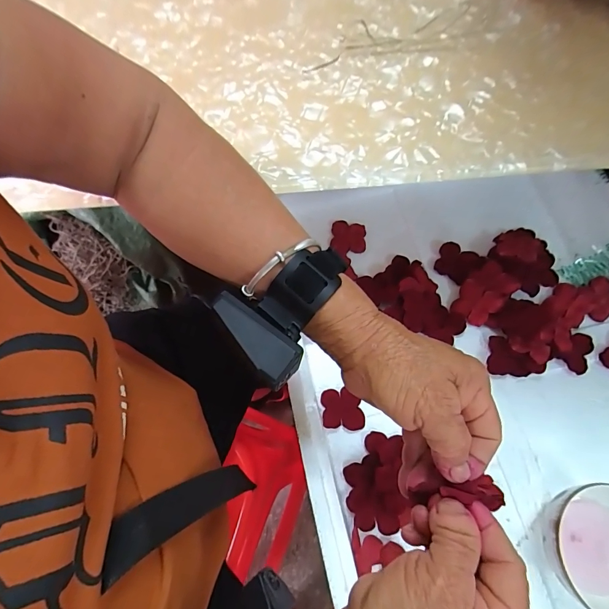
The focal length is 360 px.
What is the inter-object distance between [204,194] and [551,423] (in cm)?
44.8

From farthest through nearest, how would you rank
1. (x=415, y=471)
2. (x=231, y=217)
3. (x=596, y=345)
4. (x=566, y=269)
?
(x=566, y=269) → (x=596, y=345) → (x=415, y=471) → (x=231, y=217)

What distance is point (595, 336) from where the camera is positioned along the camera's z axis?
1.437ft

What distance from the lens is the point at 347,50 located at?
33.5 cm

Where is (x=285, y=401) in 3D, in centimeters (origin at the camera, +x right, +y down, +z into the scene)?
(-4.8, 24.2, 88.7)

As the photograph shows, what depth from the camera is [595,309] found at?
1.453 ft

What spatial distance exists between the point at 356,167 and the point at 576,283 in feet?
1.215

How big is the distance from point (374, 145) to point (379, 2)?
18.1 cm

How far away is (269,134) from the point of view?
0.305 meters

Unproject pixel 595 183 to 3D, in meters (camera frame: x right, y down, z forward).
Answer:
(0.374, -0.155, 0.459)

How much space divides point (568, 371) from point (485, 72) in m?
0.344

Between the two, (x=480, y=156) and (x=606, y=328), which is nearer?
(x=480, y=156)

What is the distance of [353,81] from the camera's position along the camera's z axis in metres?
0.325

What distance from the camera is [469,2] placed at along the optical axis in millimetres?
362

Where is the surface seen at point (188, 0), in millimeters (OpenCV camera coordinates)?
(-115, -303, 355)

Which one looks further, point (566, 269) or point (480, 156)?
point (566, 269)

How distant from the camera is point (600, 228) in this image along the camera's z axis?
0.461 metres

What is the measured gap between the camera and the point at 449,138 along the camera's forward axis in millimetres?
307

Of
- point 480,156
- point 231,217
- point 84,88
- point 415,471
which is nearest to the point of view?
point 84,88

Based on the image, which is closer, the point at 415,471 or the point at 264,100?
the point at 415,471

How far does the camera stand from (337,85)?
323 mm
